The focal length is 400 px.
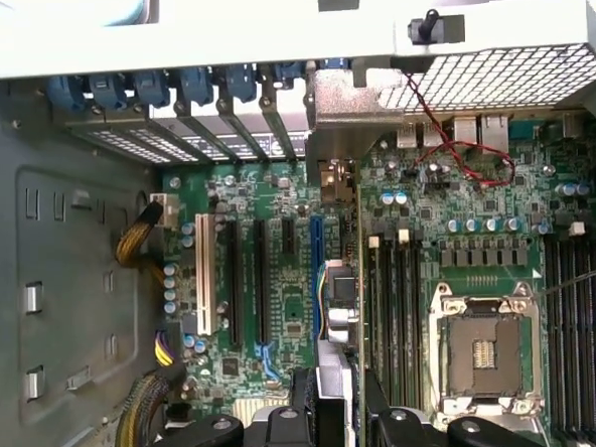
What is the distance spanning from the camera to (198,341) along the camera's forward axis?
28.6 cm

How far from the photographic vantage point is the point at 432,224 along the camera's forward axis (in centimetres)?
28.4

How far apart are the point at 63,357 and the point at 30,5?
0.876ft

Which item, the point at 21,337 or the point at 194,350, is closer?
the point at 21,337

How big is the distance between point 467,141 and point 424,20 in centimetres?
13.8

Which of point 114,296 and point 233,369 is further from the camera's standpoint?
point 233,369

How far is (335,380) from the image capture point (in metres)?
0.12

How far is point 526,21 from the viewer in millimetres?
135

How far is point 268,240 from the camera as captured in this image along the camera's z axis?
0.29 m

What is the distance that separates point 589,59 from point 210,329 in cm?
26.6

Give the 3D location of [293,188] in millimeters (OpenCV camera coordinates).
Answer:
(-3, -26, 294)

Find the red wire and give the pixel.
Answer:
(452, 145)

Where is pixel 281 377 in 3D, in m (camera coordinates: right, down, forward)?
(-0.012, 0.113, 0.287)

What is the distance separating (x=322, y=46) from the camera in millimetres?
140

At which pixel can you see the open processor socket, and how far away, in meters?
[481, 354], 0.275 meters

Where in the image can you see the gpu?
[343,300]

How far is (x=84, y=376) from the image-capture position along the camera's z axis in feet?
0.70

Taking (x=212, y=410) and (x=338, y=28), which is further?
(x=212, y=410)

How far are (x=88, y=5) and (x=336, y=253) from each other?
0.26 metres

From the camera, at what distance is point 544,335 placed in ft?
0.90

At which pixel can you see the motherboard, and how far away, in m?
(285, 319), 0.290 m
